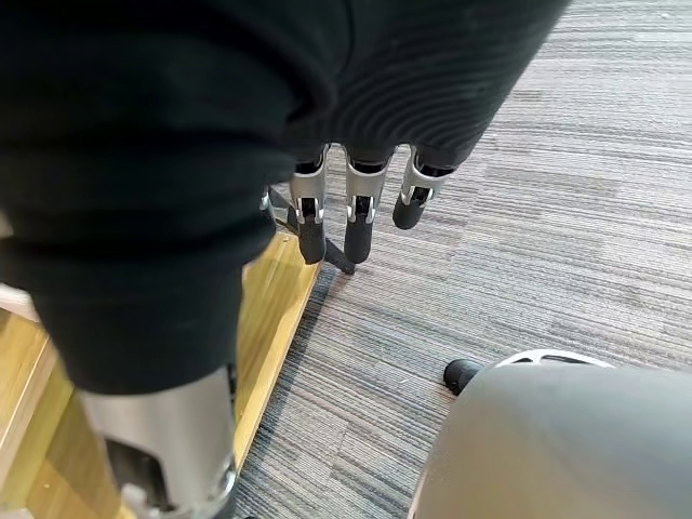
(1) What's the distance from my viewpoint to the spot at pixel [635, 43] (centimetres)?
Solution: About 56.9 centimetres from the camera.
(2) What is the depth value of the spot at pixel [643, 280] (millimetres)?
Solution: Looks like 479 millimetres.
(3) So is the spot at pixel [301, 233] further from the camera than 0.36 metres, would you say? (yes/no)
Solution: no
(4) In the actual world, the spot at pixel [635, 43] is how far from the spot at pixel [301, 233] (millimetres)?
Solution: Best guess: 794 millimetres.
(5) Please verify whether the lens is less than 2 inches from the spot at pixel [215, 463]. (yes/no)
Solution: no
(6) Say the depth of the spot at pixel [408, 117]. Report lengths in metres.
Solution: The depth is 0.069 metres.
